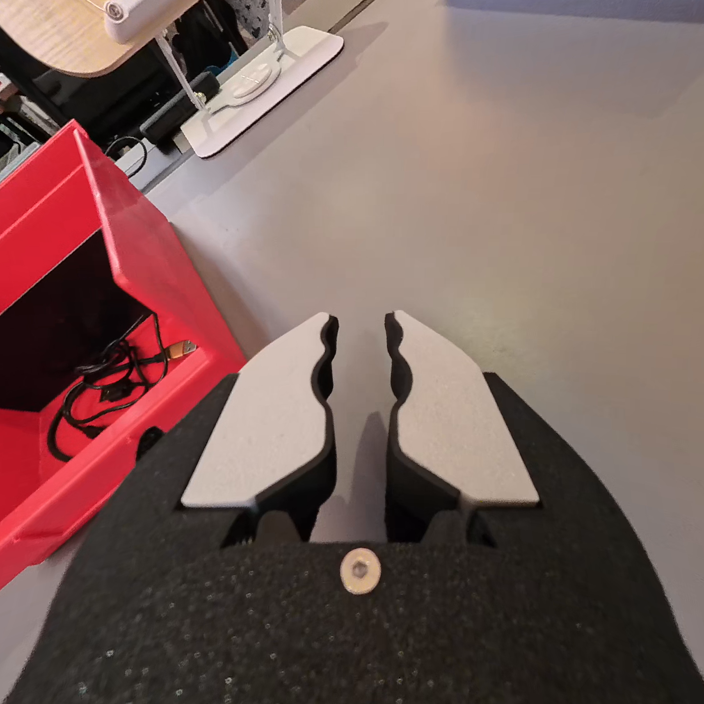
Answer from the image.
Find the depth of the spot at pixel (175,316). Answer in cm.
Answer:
16.0 cm.
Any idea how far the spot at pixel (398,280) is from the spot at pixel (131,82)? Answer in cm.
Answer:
175.0 cm.
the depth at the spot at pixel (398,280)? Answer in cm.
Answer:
21.0 cm.
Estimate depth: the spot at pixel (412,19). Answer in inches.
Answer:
13.7 in.
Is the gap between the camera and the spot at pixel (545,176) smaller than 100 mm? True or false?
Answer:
False.
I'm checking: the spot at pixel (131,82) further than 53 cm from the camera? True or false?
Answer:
True.
